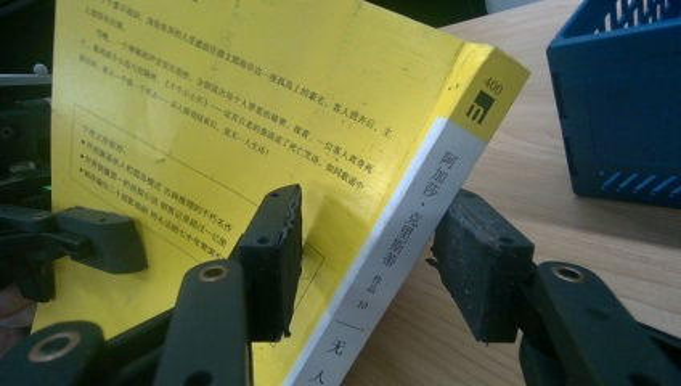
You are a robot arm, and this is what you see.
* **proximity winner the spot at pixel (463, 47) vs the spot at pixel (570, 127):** the spot at pixel (463, 47)
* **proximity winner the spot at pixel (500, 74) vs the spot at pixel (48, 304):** the spot at pixel (500, 74)
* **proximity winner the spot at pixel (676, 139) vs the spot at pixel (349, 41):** the spot at pixel (349, 41)
